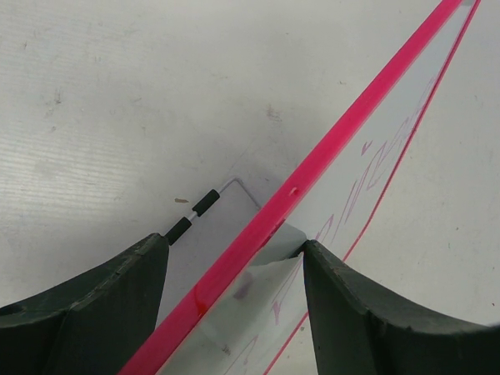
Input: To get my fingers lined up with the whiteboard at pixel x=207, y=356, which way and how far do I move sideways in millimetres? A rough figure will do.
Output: left by 8
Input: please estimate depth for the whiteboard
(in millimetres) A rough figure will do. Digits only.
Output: 125
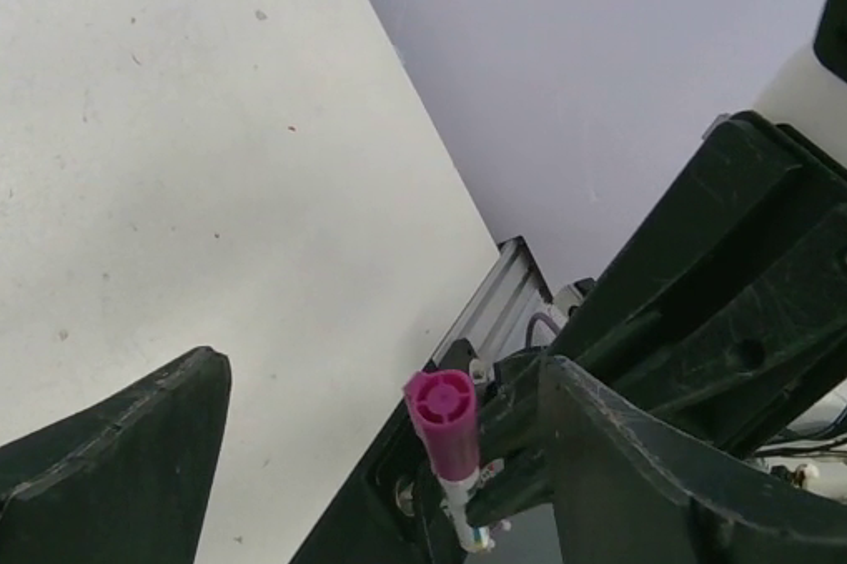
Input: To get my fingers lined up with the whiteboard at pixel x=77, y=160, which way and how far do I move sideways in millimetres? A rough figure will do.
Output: left by 182
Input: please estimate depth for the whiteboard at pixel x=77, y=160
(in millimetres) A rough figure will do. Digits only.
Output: 405
